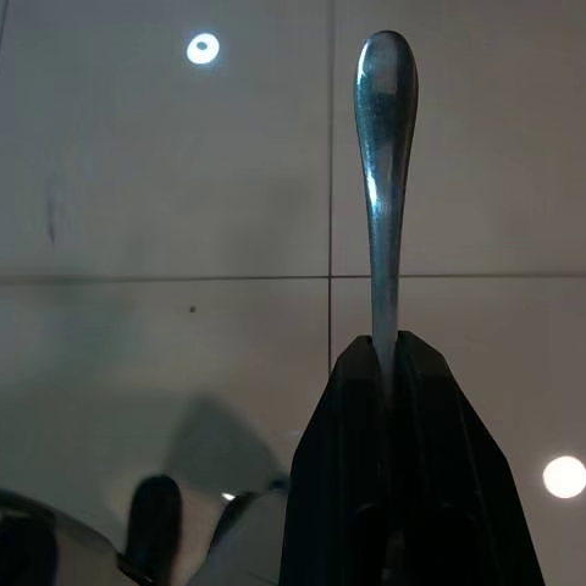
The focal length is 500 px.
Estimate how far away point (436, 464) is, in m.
0.070
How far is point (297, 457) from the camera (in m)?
0.077
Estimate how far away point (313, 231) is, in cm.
75.8
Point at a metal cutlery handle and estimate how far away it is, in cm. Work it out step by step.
Location: (383, 160)
Endpoints: (386, 31), (386, 376)
Size in the image = 376 - 31 = 345 px
Real size: about 7.3 cm
Distance from the camera = focal length * real size / size in the image = 500 * 7.3 / 345 = 10.6 cm
